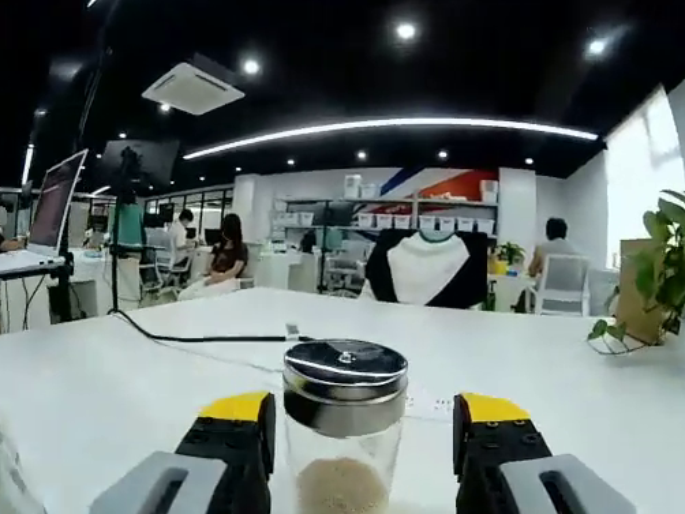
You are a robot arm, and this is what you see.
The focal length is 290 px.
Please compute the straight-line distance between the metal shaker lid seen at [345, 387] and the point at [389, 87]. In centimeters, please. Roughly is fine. Straight line: 365 cm.
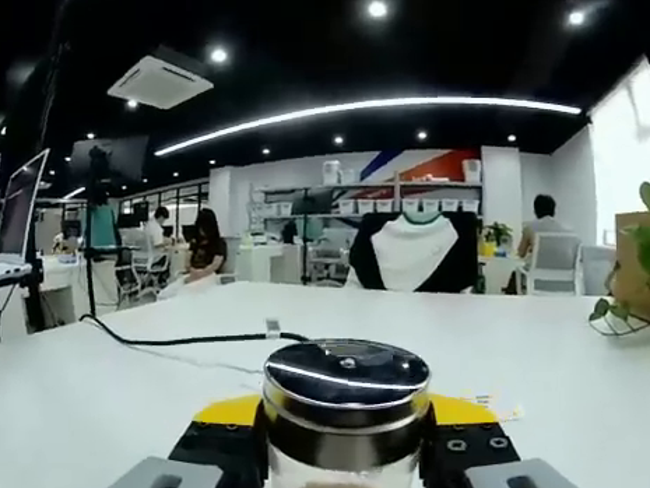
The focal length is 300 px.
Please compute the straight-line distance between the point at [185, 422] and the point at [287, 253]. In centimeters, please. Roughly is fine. Straight line: 377 cm.
